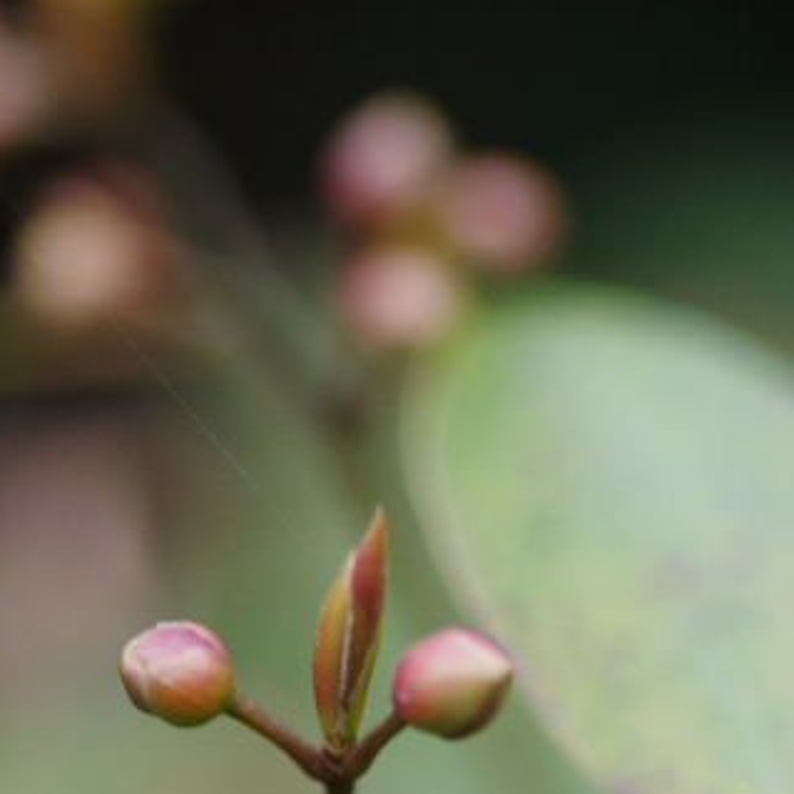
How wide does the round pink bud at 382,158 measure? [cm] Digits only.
0.7
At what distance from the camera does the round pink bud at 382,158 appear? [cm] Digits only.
15.8
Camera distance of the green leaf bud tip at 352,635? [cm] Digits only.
9.6
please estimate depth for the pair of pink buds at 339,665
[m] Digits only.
0.097
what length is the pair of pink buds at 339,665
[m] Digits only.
0.016
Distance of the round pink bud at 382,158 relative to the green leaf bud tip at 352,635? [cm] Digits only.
7.0
